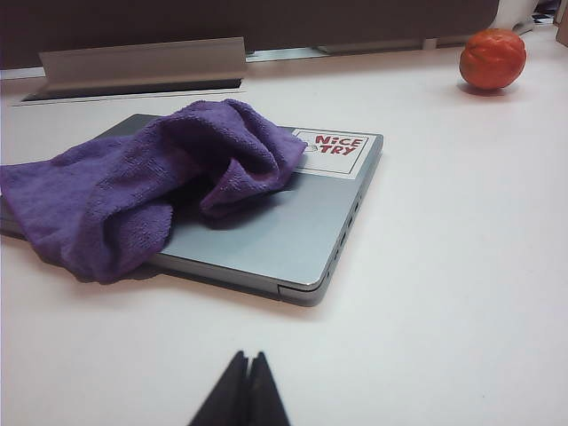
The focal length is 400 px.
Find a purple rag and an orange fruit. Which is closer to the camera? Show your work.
Purple rag: pixel (90, 208), depth: about 27.5 cm
Orange fruit: pixel (493, 55), depth: about 50.4 cm
Depths: 27.5 < 50.4
Answer: purple rag
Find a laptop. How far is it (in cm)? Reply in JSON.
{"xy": [277, 248], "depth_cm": 28.8}
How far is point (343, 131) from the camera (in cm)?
43.7
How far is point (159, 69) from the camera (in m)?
0.72
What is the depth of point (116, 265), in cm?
29.4
